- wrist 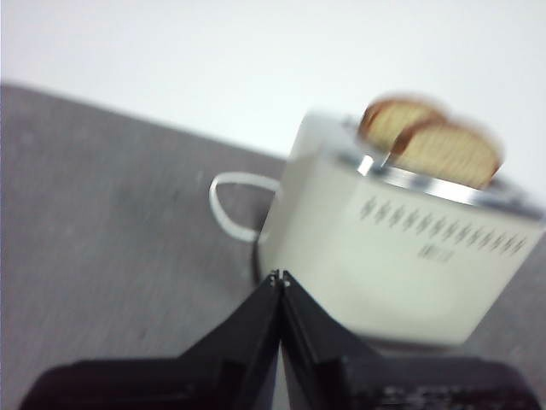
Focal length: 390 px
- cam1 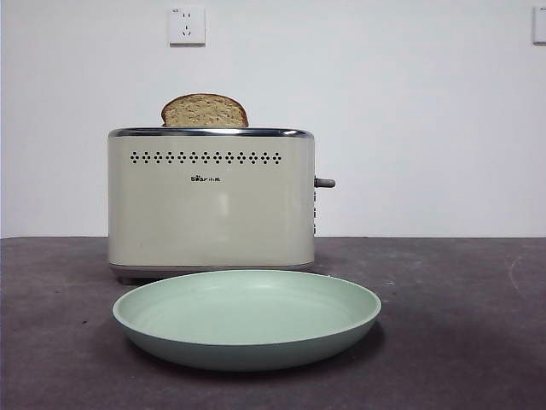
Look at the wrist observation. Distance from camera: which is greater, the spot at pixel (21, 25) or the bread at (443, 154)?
Probably the spot at pixel (21, 25).
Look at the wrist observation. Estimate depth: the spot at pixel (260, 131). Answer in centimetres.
It's 80.1 centimeters away.
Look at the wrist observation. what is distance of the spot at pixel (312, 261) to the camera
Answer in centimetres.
34.2 centimeters, roughly.
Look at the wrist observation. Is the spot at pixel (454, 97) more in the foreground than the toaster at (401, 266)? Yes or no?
no
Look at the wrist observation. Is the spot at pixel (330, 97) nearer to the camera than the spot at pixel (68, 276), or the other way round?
Looks like the spot at pixel (68, 276).
